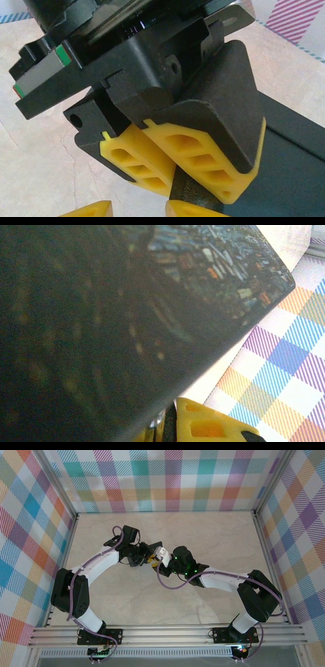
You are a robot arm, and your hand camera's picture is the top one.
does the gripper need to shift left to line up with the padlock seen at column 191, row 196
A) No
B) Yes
A)
